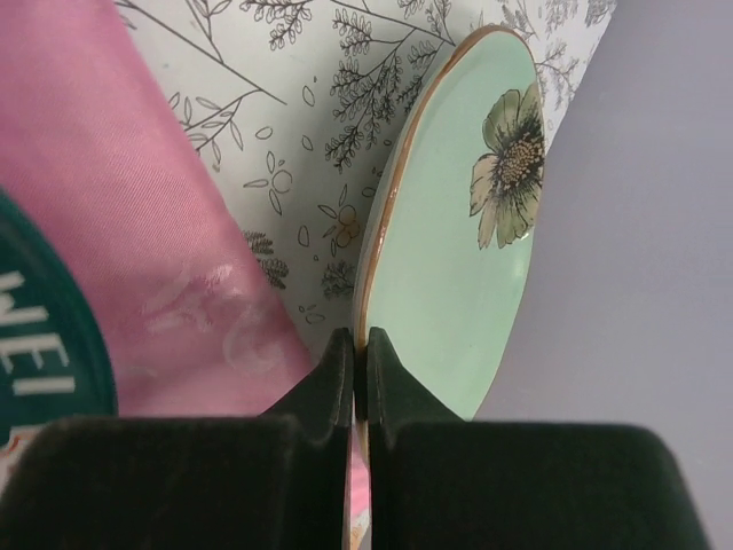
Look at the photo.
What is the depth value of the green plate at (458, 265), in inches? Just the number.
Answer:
8.8
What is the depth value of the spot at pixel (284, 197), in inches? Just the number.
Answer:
6.1
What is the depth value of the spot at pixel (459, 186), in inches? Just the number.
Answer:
8.0
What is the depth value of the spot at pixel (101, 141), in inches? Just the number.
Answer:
3.8
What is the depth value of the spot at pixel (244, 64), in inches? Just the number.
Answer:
5.0
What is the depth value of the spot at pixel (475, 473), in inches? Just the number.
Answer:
1.2
